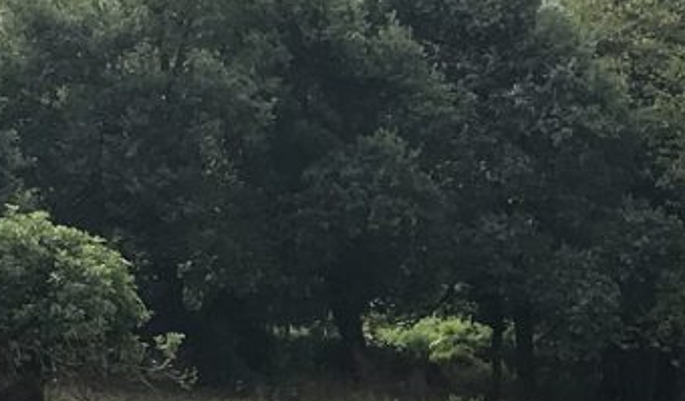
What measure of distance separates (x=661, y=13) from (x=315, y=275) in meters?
14.0

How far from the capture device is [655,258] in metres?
47.3

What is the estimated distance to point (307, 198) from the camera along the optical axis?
153 ft

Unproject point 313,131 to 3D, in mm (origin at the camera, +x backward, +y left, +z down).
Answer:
(-48124, 899, -2090)

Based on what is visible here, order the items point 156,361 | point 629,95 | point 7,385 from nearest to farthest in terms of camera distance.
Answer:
point 7,385, point 156,361, point 629,95

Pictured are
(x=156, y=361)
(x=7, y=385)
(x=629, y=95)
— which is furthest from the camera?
(x=629, y=95)

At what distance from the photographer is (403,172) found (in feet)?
149

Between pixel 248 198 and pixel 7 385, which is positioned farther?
pixel 248 198

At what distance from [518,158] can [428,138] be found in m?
2.81

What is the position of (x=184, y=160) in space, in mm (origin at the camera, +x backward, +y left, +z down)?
(-46301, 4669, -1188)

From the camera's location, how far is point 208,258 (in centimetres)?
4642

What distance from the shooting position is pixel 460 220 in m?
48.0

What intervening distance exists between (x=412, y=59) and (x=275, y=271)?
301 inches

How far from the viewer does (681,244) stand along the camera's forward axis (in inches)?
1834

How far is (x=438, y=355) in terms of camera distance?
178ft

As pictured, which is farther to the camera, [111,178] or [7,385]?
[111,178]

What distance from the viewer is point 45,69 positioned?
4714 cm

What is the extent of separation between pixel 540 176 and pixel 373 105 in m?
5.61

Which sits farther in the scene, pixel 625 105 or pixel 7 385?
pixel 625 105

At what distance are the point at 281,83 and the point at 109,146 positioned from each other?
5519mm

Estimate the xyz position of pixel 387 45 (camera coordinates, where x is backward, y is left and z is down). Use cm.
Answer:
(-4751, -135, -466)

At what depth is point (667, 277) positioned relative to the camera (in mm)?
46103

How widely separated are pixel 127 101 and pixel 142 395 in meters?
9.10
